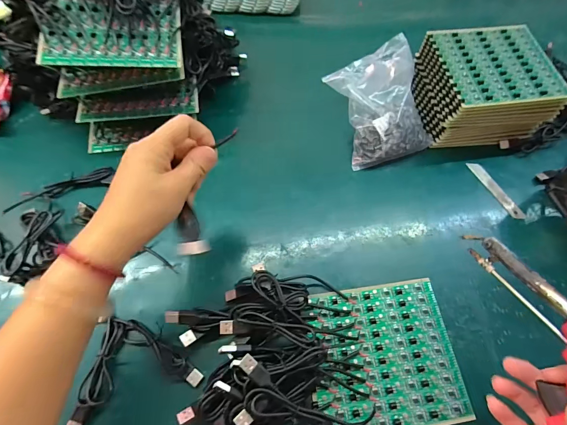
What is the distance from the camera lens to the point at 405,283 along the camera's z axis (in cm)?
36.3

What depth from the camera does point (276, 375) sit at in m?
0.297

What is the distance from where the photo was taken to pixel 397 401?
0.310 meters

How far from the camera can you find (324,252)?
387mm

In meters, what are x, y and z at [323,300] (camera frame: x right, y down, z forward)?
(0.046, 0.098, 0.358)

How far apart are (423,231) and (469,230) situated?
0.060 meters

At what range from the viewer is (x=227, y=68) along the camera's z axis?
1.650 feet

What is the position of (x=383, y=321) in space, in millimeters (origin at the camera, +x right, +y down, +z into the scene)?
(111, 119, 346)

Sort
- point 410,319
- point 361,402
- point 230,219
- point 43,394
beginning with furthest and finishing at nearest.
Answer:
1. point 230,219
2. point 410,319
3. point 361,402
4. point 43,394

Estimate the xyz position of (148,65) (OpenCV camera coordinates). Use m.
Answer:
(-0.150, -0.165, 0.380)

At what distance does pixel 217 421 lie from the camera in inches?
11.42

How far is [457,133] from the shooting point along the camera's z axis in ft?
1.383

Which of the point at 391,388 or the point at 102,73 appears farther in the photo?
the point at 102,73

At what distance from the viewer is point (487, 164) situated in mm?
444

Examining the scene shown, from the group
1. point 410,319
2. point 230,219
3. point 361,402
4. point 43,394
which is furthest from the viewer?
point 230,219

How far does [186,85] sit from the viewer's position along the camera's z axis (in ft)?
1.478

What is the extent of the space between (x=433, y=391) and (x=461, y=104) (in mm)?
327

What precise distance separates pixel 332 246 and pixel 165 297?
198 mm

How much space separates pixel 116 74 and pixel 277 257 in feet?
0.958

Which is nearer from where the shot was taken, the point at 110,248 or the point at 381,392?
the point at 110,248

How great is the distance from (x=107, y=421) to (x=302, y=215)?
0.283 meters

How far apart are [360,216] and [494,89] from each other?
0.234m

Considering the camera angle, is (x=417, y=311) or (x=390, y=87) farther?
(x=390, y=87)
